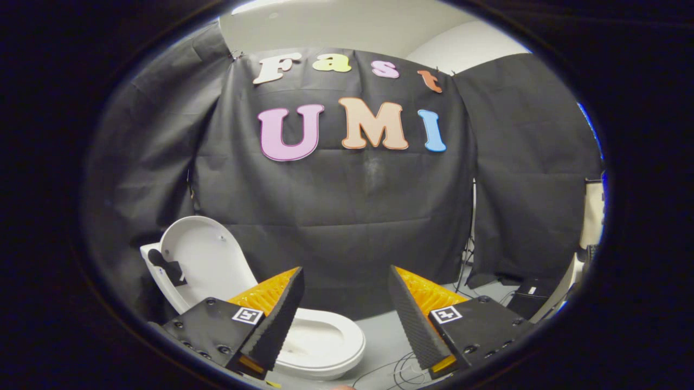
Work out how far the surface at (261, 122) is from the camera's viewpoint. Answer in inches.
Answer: 27.1 in.
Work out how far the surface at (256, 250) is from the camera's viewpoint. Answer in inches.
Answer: 27.1 in.
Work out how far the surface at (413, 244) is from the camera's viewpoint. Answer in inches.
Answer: 31.8 in.
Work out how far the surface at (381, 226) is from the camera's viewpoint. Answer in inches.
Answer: 30.5 in.
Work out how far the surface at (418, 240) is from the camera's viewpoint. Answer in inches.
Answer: 32.0 in.
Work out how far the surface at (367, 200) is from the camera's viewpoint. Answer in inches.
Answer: 30.1 in.
